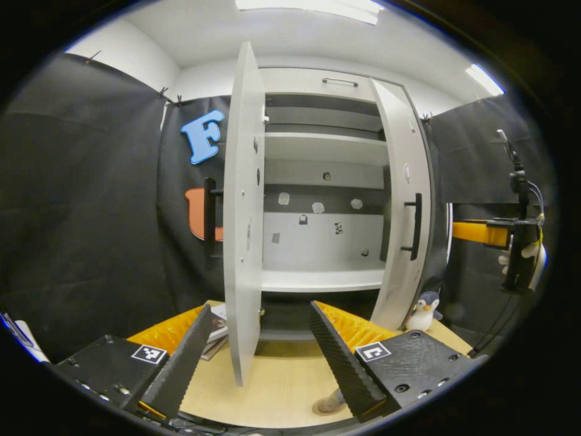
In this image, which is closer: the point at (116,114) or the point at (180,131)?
point at (116,114)
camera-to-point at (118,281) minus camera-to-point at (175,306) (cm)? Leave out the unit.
-35.4
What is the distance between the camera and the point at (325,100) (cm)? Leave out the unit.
45.9
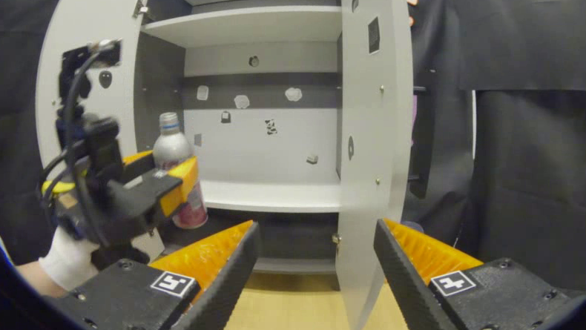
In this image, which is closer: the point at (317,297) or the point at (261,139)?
point at (317,297)
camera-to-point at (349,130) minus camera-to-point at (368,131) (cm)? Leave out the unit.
11.4
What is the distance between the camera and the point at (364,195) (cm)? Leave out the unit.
28.1
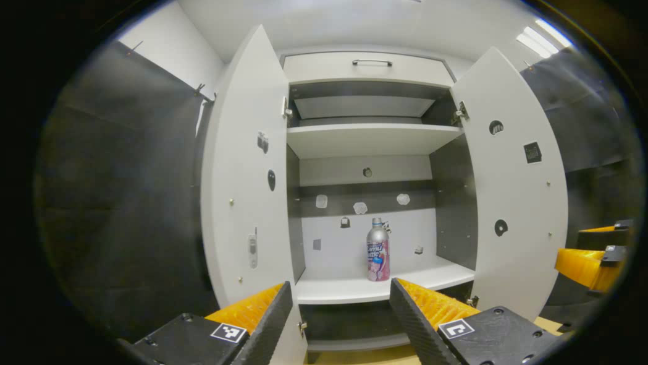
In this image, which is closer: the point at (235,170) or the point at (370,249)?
point at (235,170)
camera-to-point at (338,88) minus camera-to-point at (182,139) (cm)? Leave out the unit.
-28.6
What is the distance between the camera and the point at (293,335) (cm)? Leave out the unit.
26.5
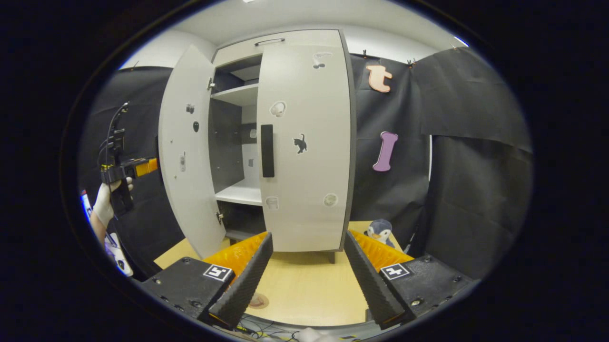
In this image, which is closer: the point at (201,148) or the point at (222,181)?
point at (201,148)
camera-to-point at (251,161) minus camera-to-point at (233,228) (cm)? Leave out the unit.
12.1
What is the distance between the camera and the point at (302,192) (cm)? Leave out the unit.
40.2
